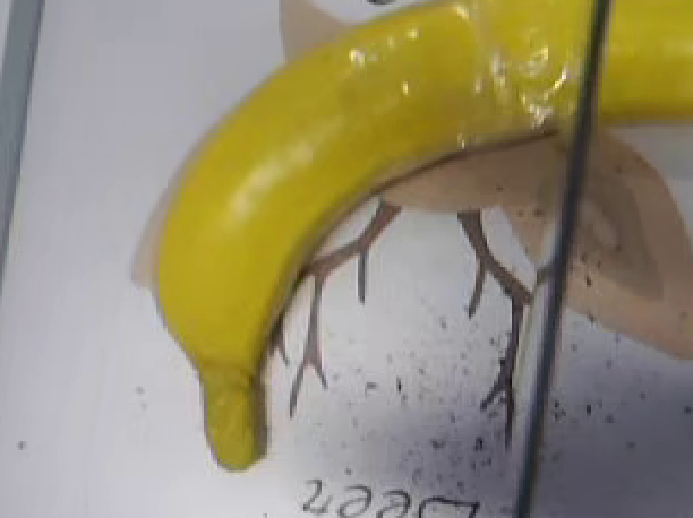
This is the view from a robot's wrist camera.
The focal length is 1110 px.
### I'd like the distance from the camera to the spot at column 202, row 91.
281 millimetres

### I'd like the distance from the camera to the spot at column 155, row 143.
282 millimetres

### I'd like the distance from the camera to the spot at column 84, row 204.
283 millimetres

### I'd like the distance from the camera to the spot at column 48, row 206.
284 millimetres

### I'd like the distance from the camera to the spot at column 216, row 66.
281 millimetres

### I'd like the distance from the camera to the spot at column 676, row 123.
248 millimetres

